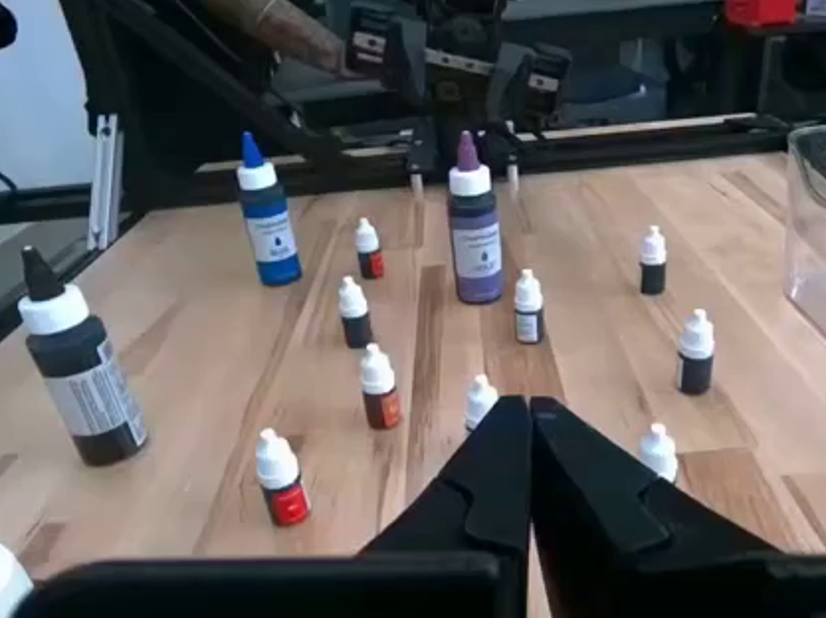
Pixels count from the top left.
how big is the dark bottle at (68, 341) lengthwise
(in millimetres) 119mm
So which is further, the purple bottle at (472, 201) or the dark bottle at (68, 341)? The purple bottle
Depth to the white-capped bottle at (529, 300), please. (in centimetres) 40.1cm
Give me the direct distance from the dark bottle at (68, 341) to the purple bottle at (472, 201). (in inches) 9.8in
